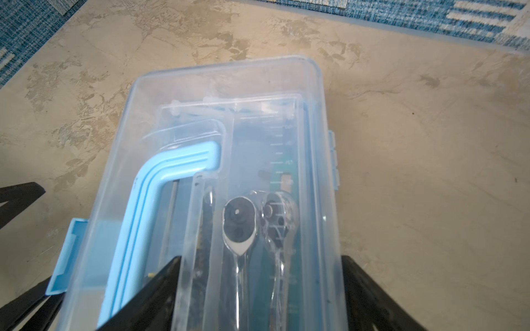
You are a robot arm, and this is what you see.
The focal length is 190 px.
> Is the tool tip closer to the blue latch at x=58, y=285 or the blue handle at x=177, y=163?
blue handle
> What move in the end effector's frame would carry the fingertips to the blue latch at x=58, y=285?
left: 0.141 m; down: 0.042 m; forward: 0.020 m
